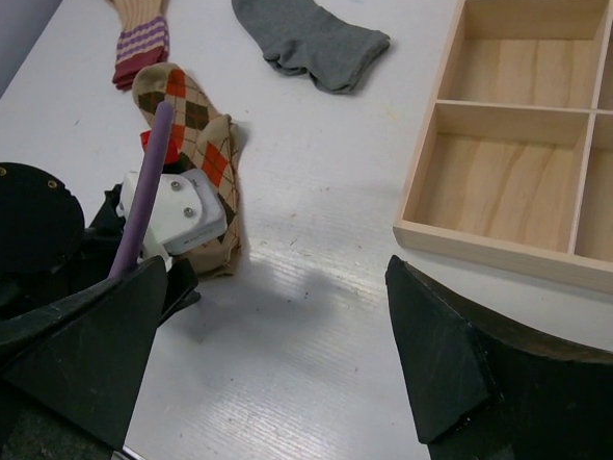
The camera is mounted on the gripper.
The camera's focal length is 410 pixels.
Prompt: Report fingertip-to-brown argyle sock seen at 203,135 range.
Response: 0.334 m

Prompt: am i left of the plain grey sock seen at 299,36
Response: Yes

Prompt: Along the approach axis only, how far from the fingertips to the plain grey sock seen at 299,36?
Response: 0.378 m

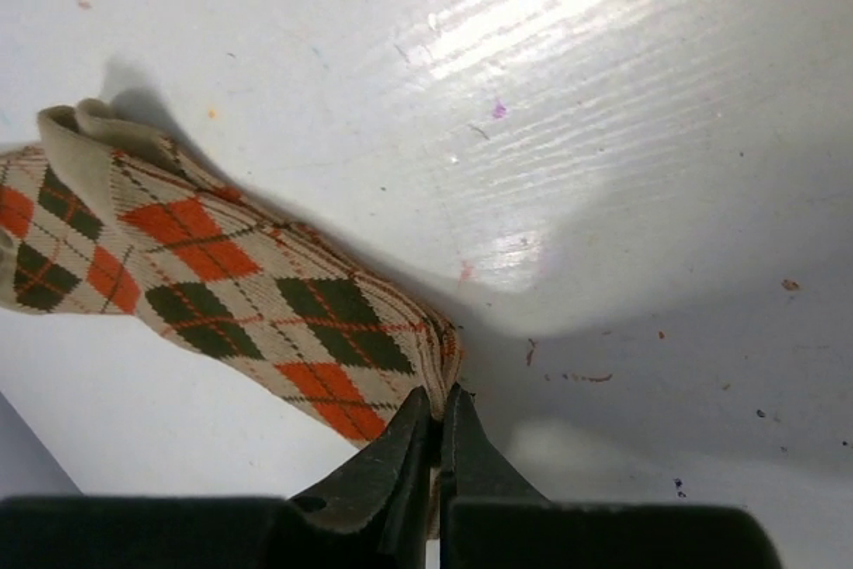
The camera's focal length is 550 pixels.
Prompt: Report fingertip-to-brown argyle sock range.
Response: 0.137 m

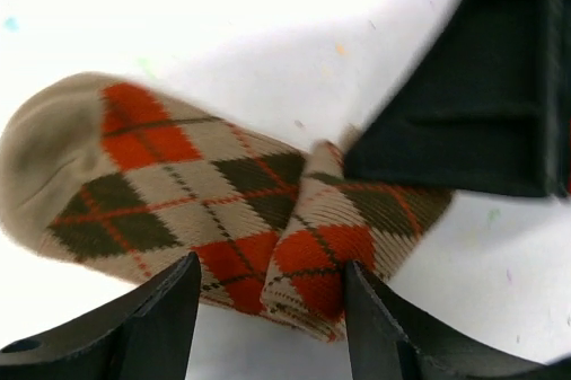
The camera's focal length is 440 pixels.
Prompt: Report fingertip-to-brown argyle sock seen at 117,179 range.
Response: 0.074 m

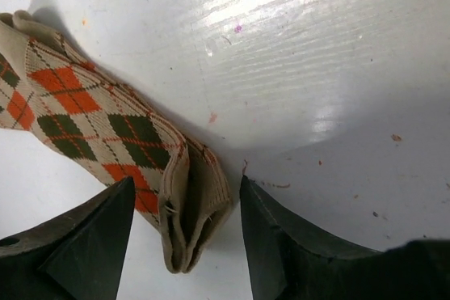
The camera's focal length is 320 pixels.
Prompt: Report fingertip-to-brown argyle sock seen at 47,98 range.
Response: 0.124 m

